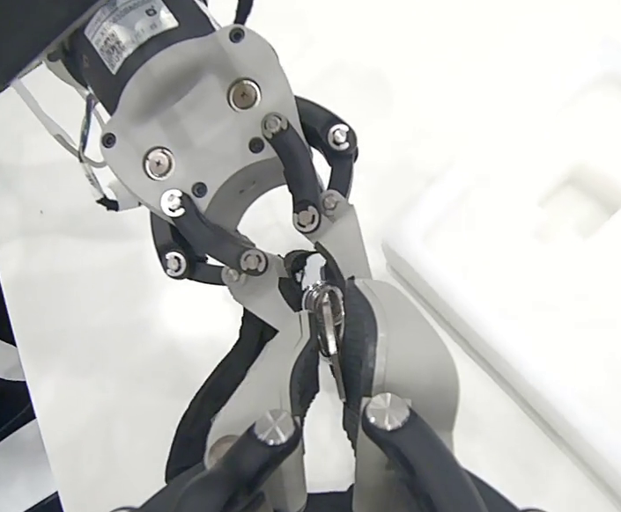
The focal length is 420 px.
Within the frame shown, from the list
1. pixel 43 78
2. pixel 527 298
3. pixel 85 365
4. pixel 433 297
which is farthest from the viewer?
pixel 43 78

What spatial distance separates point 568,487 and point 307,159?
23.3cm

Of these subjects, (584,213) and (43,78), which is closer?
(584,213)

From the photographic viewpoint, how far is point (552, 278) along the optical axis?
235 mm

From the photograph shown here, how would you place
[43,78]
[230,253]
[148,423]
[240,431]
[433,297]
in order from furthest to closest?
1. [43,78]
2. [148,423]
3. [433,297]
4. [230,253]
5. [240,431]

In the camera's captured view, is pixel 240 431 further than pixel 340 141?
No

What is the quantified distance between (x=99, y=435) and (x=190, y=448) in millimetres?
91

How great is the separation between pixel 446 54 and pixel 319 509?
357 millimetres

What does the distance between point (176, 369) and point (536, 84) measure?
1.153 ft

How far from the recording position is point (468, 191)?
272 millimetres

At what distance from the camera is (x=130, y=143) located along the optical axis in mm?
163

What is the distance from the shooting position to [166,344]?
1.106 feet

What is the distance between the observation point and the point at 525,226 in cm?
25.4

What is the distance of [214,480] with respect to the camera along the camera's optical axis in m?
0.073

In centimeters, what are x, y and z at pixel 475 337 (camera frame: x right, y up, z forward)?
(9.7, -5.0, 24.5)

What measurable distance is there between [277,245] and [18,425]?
2.053 feet

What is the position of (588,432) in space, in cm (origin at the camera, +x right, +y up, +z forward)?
(14.5, -9.2, 19.7)

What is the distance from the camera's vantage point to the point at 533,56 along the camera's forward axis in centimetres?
33.0

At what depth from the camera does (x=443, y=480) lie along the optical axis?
0.225 feet

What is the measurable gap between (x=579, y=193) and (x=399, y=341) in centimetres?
22.4

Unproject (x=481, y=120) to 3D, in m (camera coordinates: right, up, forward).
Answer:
(0.126, 0.101, 0.321)

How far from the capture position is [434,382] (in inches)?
3.57

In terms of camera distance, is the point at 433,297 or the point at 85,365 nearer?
the point at 433,297
